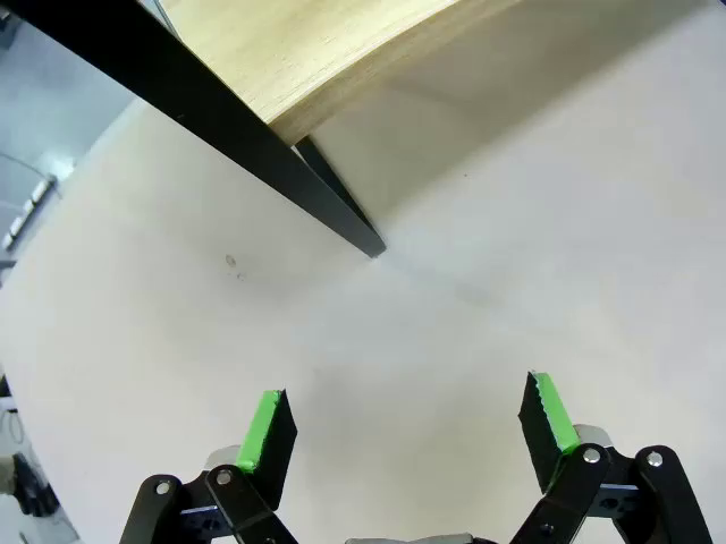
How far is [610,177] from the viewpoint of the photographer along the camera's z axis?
0.719 ft

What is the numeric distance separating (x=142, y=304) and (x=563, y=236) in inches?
11.40

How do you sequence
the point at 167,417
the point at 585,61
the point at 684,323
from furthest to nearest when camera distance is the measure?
the point at 167,417 → the point at 585,61 → the point at 684,323

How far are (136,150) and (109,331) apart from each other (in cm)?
14.7

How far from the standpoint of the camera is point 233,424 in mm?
252

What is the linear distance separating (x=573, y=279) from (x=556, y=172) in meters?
0.07

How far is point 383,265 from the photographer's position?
242 mm

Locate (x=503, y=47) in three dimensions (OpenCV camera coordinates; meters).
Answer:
(0.095, -0.158, 0.239)

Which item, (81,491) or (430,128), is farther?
(81,491)

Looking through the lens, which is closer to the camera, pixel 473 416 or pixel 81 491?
pixel 473 416

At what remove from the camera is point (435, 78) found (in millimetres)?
246

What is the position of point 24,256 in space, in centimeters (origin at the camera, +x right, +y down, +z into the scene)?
(-34.0, -2.2, 31.1)

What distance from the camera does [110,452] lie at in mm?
272

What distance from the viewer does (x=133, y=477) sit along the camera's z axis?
0.27 m

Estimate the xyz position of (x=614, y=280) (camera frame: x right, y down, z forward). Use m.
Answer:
(0.149, 0.001, 0.214)

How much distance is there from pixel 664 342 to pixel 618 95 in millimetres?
164

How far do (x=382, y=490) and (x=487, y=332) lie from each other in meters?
0.12

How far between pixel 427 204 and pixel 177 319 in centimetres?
18.4

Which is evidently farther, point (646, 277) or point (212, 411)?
point (212, 411)

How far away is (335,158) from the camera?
255 millimetres

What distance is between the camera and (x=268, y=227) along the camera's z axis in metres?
0.26

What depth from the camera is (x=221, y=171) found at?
0.885 feet

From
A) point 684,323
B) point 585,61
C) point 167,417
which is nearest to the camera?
point 684,323
